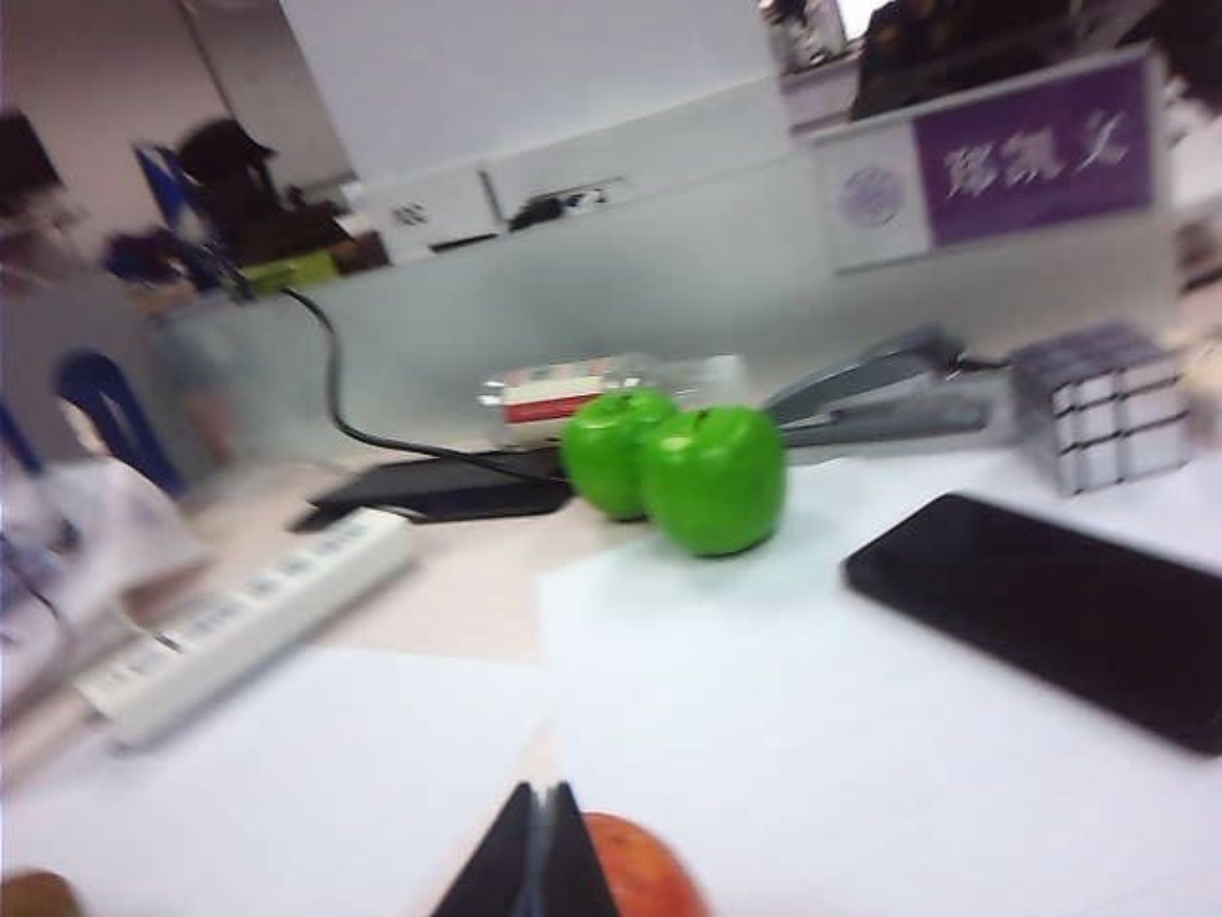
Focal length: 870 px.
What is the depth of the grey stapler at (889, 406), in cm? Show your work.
True size ≈ 6.0 cm
Endpoints: (889, 341), (889, 442)
Size in the image = 442 - 341 = 101 px
Depth = focal length * true size / size in the image = 870 * 6.0 / 101 = 51.7 cm
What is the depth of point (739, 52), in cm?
66.6
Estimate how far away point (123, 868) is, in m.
0.387
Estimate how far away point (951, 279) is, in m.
0.552
